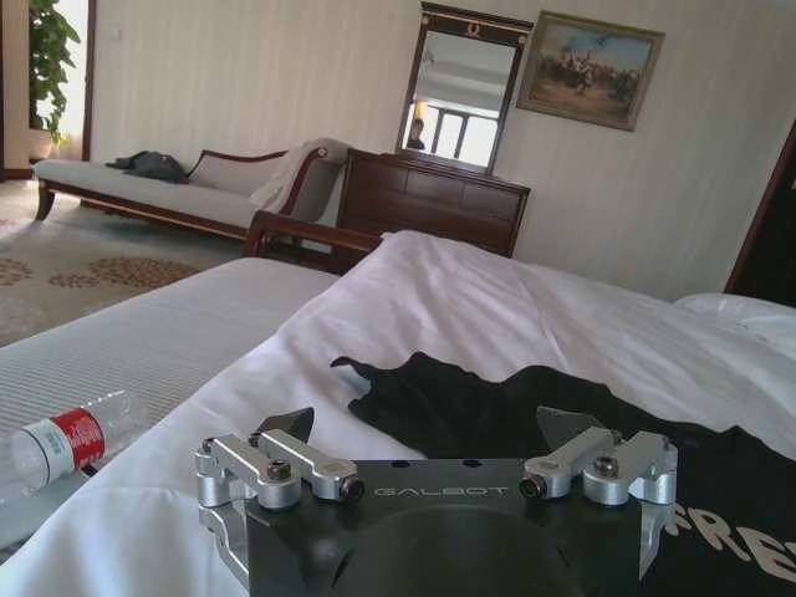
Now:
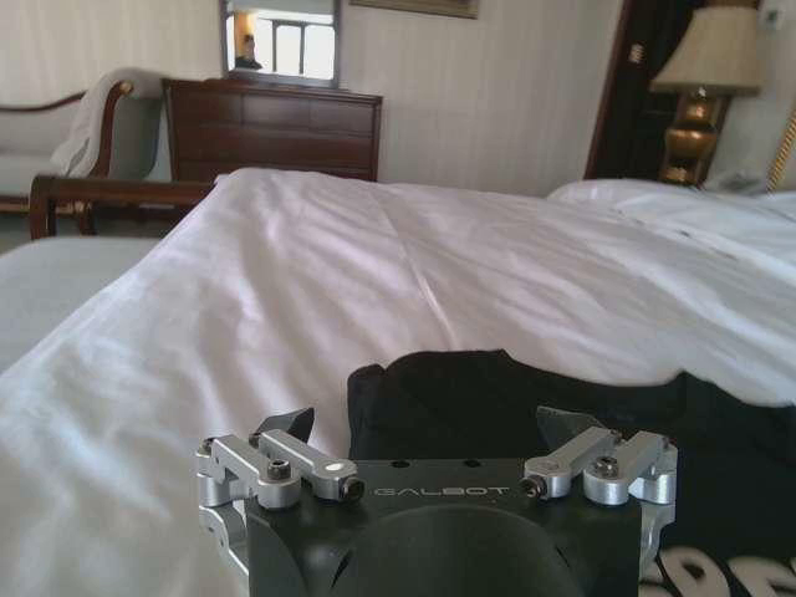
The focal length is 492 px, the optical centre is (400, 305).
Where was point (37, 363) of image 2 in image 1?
[305, 324]
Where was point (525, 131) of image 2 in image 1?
[665, 239]
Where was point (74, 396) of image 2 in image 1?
[333, 343]
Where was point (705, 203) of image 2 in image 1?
out of view
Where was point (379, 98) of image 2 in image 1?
[527, 190]
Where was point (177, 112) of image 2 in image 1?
[353, 176]
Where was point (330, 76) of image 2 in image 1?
[485, 164]
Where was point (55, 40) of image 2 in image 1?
[276, 111]
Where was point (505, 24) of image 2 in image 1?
[660, 139]
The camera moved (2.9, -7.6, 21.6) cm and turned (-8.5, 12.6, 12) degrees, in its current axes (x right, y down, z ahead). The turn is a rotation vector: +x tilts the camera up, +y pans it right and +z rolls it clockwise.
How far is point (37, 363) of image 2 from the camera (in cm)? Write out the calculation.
Same point in image 1: (305, 324)
Lens distortion: small
With the camera's turn undone = (305, 324) rotated by (8.5, -12.6, -12) degrees = (185, 283)
Shift in x = 185 - 37 = 148 px
Pixels from centre = 185 - 400 = -215 px
Depth = (focal length · move right - pixels from centre · move ahead) / shift = (492 · 2.9 - (-215) · 21.6) / 148 = (1426.8 - (-4644)) / 148 = 6070.8 / 148 = 41.0 cm
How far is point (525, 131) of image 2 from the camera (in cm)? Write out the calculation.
Same point in image 1: (665, 239)
Lens distortion: small
With the camera's turn undone = (665, 239) rotated by (8.5, -12.6, -12) degrees = (521, 131)
Shift in x = 521 - 525 = -4 px, too small to triangulate
Estimated depth ≈ 340.8 cm
